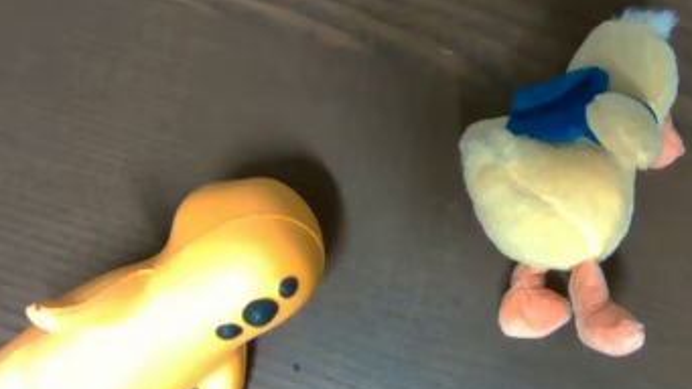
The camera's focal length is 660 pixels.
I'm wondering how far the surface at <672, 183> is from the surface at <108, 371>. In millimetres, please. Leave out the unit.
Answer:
258
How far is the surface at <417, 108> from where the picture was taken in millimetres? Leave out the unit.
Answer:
321
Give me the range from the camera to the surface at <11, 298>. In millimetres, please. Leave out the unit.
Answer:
335
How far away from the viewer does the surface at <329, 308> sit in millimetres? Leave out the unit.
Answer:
312
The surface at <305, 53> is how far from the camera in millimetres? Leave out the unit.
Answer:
333
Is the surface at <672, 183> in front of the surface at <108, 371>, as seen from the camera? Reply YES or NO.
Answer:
NO
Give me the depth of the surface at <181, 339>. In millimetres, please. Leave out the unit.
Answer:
260
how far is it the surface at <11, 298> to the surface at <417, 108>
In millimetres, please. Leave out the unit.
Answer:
211
